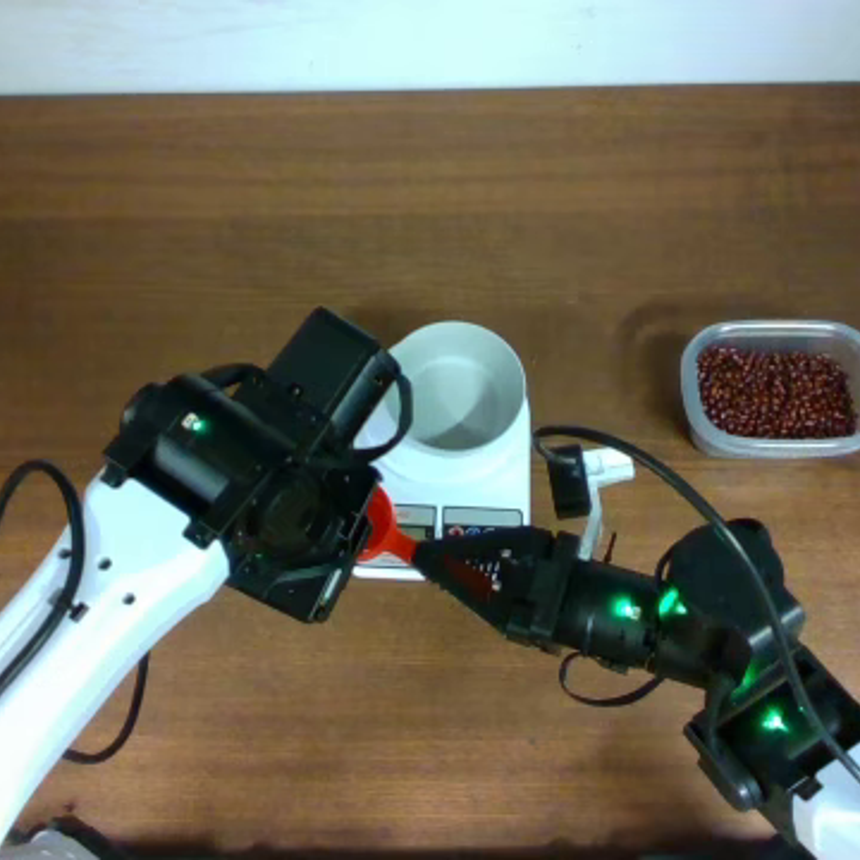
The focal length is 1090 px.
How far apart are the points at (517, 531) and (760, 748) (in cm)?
18.1
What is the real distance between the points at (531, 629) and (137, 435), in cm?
27.0
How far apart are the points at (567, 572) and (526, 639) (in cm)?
4.7
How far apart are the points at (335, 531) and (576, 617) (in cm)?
15.3
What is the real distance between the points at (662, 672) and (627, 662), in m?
0.02
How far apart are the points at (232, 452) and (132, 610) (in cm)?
7.9
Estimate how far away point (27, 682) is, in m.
0.43
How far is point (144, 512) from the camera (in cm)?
46.0
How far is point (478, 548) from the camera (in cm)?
67.7
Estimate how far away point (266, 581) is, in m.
0.64
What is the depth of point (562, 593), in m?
0.63
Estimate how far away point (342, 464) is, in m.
0.65
